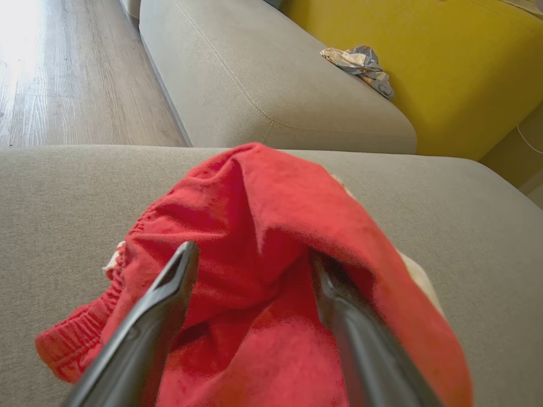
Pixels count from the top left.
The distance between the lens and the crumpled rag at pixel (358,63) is 78 cm.
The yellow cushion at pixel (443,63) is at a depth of 76 cm.
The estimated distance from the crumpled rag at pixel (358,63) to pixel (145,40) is 86 cm.
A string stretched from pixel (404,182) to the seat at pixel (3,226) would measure 51 cm.
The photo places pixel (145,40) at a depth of 110 cm.
